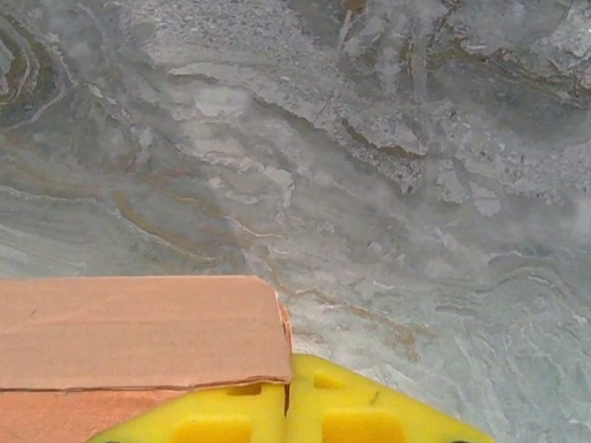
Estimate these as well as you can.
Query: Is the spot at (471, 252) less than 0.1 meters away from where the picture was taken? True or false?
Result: False.
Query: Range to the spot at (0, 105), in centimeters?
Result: 22.2 centimeters.
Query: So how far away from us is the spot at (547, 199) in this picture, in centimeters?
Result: 23.8 centimeters.
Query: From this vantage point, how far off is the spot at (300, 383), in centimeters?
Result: 8.3 centimeters.
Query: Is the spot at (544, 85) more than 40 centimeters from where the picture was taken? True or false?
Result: False.
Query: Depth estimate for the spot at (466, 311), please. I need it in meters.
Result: 0.224 meters.
